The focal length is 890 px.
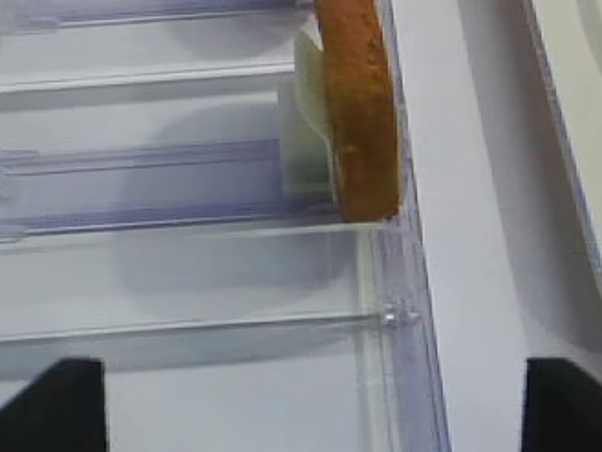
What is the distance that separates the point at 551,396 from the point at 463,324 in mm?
227

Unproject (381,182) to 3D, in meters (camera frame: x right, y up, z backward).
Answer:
(0.026, 0.014, -0.288)

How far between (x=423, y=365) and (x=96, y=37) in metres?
0.221

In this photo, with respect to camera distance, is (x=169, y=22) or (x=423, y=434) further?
(x=169, y=22)

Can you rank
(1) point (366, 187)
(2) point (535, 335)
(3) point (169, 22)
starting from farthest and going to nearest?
(3) point (169, 22), (2) point (535, 335), (1) point (366, 187)

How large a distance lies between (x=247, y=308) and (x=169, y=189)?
67 millimetres

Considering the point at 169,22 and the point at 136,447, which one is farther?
the point at 169,22

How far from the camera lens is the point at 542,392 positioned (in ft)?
0.360

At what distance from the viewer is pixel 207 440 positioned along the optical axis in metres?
0.312

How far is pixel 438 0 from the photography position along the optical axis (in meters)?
0.419

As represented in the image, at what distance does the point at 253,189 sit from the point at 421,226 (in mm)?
70

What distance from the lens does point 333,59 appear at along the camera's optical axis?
10.41 inches

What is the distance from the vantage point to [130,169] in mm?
378

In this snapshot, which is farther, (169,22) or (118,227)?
(169,22)

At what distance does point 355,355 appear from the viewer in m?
0.326

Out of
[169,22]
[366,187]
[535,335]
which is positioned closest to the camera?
[366,187]

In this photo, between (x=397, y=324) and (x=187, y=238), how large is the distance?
0.298 ft

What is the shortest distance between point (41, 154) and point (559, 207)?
217mm

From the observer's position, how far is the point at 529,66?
396 millimetres

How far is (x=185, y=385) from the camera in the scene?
0.324 m

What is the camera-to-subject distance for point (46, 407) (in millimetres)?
99

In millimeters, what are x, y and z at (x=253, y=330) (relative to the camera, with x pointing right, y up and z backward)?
(-18, -39, -334)

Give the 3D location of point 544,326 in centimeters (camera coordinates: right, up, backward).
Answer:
(9.0, -3.7, -33.0)
